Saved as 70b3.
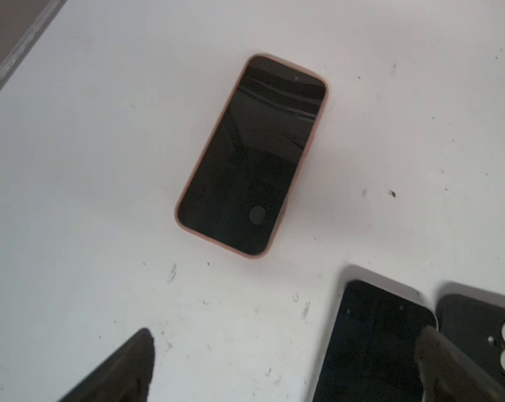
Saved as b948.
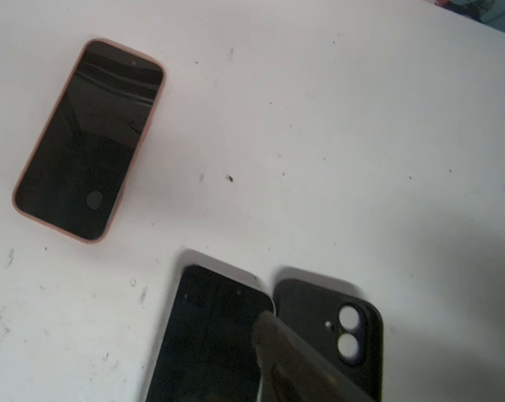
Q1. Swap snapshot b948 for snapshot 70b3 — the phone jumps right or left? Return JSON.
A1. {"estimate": "right"}

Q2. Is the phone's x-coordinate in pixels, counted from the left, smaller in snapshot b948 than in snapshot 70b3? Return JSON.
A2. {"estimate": "yes"}

